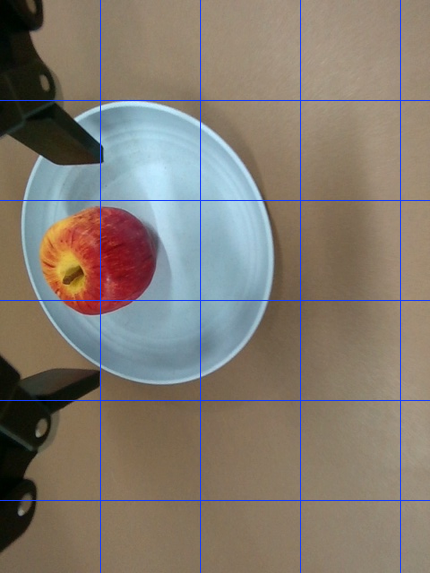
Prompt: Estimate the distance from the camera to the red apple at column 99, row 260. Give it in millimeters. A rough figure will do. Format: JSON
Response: {"result_mm": 208}

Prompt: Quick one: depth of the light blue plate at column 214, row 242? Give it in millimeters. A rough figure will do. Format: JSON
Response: {"result_mm": 244}

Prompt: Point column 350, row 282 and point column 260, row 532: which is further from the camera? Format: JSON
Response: {"result": "point column 260, row 532"}

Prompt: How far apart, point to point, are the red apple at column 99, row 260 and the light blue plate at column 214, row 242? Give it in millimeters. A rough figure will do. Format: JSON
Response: {"result_mm": 80}

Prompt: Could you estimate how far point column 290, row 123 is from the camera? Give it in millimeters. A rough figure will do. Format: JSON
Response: {"result_mm": 215}

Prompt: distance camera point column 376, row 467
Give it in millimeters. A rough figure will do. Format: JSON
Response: {"result_mm": 256}

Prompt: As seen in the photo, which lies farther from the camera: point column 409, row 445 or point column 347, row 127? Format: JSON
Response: {"result": "point column 409, row 445"}

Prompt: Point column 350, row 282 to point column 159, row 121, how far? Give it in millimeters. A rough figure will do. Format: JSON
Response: {"result_mm": 163}

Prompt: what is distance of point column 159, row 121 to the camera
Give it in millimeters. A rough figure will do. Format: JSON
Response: {"result_mm": 225}

